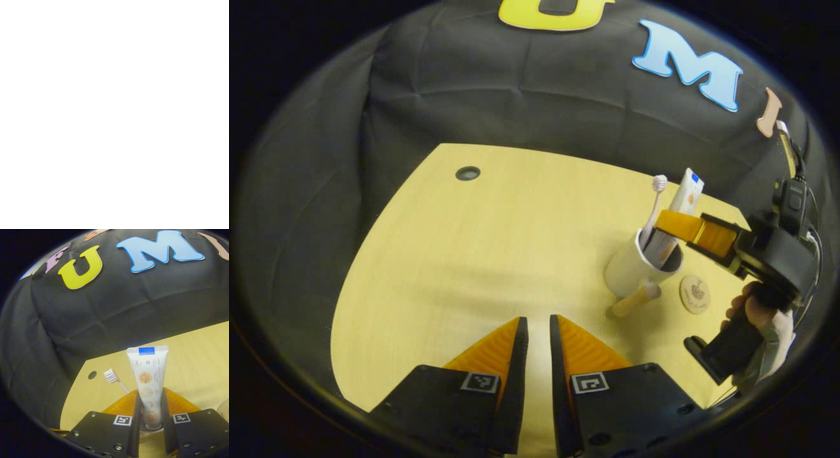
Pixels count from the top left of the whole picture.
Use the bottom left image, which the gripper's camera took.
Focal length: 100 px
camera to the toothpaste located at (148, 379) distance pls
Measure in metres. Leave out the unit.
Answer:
0.099
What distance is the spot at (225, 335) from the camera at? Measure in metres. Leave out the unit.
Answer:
0.198
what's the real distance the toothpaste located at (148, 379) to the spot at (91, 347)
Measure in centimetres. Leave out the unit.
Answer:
57.6
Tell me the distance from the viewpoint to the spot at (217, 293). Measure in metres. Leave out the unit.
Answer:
0.217
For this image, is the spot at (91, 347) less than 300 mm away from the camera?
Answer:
no
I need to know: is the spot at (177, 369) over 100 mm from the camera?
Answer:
yes
